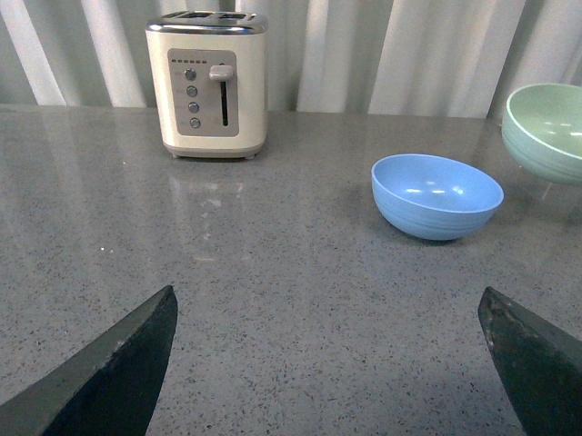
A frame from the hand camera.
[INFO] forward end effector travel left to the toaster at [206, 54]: 16.2 in
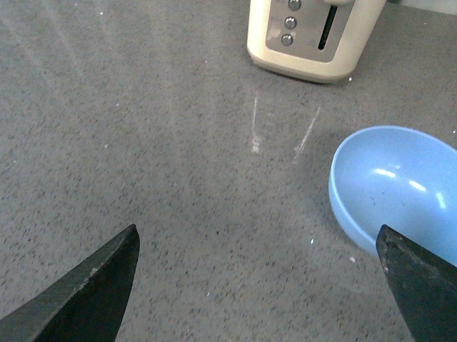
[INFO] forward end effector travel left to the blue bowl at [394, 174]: 7.3 in
